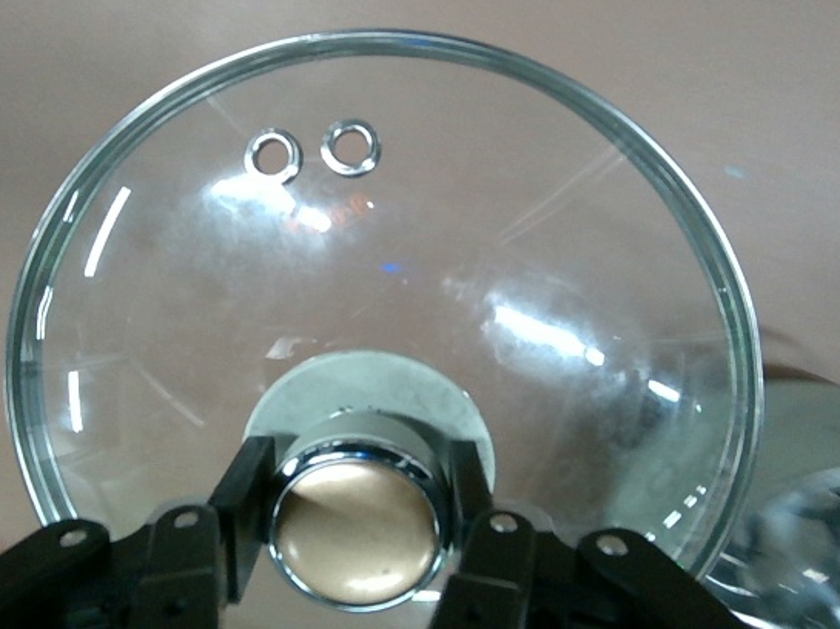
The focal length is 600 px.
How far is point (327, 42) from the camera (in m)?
0.177
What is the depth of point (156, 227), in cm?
19.1
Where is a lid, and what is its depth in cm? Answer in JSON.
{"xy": [575, 343], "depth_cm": 22.4}
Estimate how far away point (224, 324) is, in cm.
20.3
